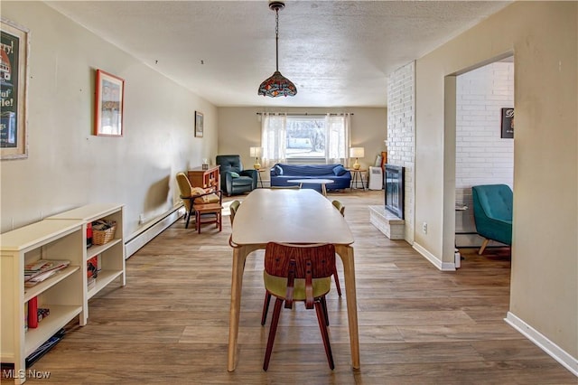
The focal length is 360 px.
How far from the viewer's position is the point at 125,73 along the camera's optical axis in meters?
4.05

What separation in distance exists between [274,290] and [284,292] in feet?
0.22

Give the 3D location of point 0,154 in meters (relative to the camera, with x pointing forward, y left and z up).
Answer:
(2.16, 1.74, 0.23)

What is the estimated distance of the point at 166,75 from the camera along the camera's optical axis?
5371 millimetres

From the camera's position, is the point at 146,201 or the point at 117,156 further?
the point at 146,201

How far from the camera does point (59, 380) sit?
1.90 m

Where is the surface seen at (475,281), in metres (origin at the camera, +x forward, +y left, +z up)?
(3.34, -1.74, -0.83)

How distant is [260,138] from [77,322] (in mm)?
8073

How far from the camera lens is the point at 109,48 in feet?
11.9

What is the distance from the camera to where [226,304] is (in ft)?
9.31

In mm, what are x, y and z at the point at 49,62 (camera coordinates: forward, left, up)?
(2650, 1775, 959)

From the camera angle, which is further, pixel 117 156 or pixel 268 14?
pixel 117 156

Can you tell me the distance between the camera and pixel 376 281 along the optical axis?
334cm

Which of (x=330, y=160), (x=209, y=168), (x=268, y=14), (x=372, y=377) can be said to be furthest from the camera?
(x=330, y=160)

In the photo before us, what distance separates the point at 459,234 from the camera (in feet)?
14.5

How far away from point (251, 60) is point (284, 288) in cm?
317

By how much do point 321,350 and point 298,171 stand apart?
7.61 m

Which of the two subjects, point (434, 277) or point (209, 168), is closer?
point (434, 277)

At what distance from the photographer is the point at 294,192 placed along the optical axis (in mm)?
3771

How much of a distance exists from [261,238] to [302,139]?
861 centimetres

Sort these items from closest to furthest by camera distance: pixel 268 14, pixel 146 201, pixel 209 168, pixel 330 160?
pixel 268 14
pixel 146 201
pixel 209 168
pixel 330 160

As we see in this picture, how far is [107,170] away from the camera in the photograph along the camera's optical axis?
365 centimetres

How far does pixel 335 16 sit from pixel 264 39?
34.2 inches
